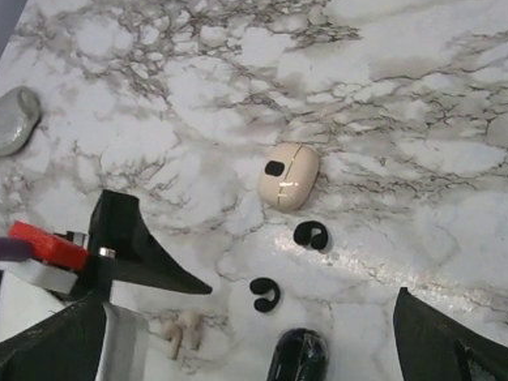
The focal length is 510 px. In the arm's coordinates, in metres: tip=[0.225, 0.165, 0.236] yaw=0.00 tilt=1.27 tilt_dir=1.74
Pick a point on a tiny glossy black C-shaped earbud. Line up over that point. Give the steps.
Tiny glossy black C-shaped earbud: at (310, 234)
Spot straight below the gripper: (427, 370)
Error right in the picture ≈ -0.076 m
Error up in the picture ≈ 0.107 m
Picture right, in the arm's axes = (cos(yaw), sin(yaw)) = (cos(0.00), sin(0.00)) = (1.000, 0.000)
Picture up, in the arm's axes = (-sin(yaw), cos(yaw)) = (0.000, 1.000)
Move = error right · picture right + error up · picture up = -0.076 · (1.000, 0.000) + 0.107 · (0.000, 1.000) = (-0.076, 0.107) m
Target = tip + move = (0.225, 0.165) + (-0.076, 0.107) = (0.149, 0.272) m
Length of the move = √((-0.076)² + 0.107²) = 0.131 m
Already lined up (within 0.02 m)? 0.131 ≥ 0.02, so no
